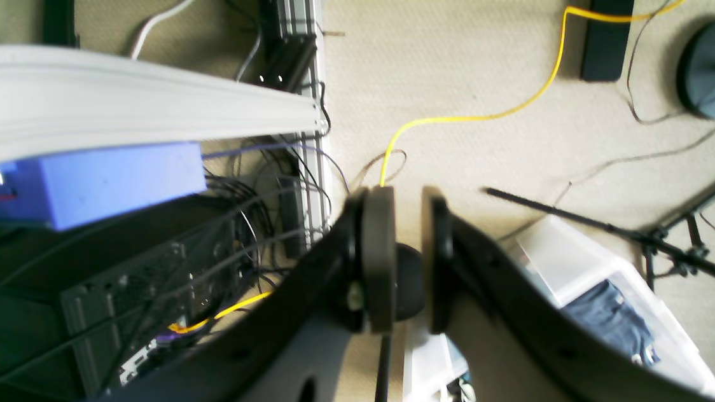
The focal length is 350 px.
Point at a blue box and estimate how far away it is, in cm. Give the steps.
Location: (99, 181)
Edge pixels: (94, 149), (103, 218)
Span in the image = √((103 − 94)² + (218 − 149)²) = 70 px
True span ≈ 4.0 cm
Depth = focal length × true span ÷ span in the image = 350 × 4.0 ÷ 70 = 20.0 cm
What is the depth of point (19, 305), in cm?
41.7
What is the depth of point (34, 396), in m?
0.481
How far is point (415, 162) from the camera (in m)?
0.826
